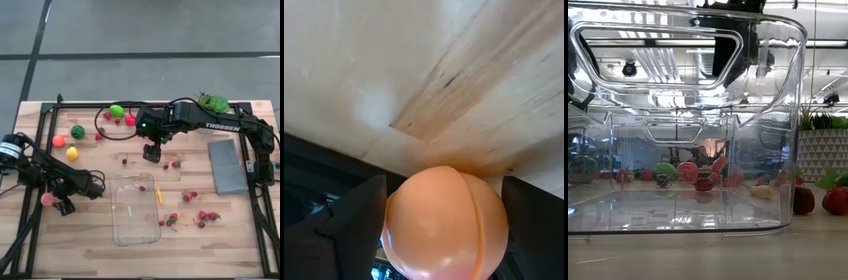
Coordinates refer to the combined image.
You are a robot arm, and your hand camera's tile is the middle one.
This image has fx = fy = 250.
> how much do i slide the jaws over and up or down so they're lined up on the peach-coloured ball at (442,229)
Left by 2mm; down by 8mm
